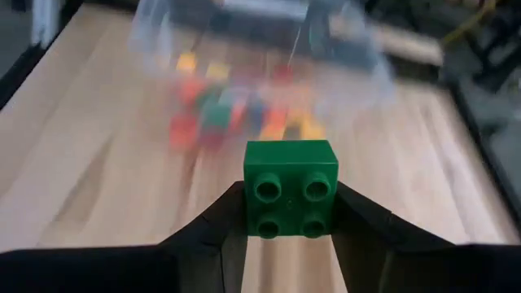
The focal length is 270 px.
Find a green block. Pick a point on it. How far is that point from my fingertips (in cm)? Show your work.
Where the fingertips would meet: at (291, 191), depth ≈ 10.9 cm
Green block: at (290, 166), depth ≈ 8.6 cm
Forward = object depth - fingertip depth = 8.6 - 10.9 = -2.3 cm
Right of the fingertips ≈ -0.2 cm
Down from the fingertips ≈ -1.2 cm
Straight-line distance = sqrt(forward^2 + right^2 + down^2) = sqrt((-2.3)^2 + (-0.2)^2 + (-1.2)^2) = 2.6 cm
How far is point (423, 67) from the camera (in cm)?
57.6
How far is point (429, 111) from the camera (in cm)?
51.6
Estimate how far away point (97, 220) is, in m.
0.268
